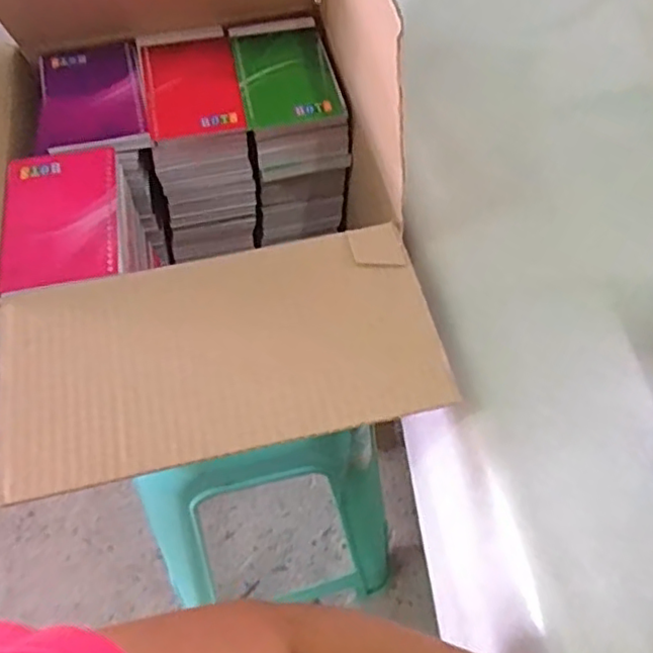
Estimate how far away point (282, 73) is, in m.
0.557
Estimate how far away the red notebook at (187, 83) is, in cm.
55.8
